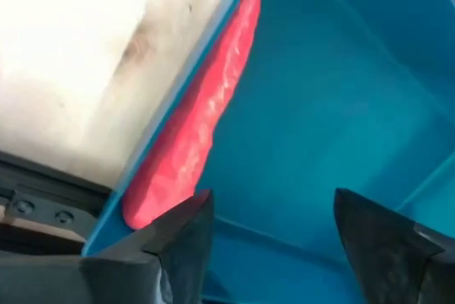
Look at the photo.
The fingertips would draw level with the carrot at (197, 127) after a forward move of 4.0 centimeters.
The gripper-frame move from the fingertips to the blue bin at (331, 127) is 5.1 centimeters right, 0.5 centimeters up and 10.3 centimeters forward.
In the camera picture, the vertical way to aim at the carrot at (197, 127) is up.
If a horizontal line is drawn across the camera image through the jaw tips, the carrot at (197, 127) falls above it.
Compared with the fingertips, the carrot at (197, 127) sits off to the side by 3.7 centimeters left.
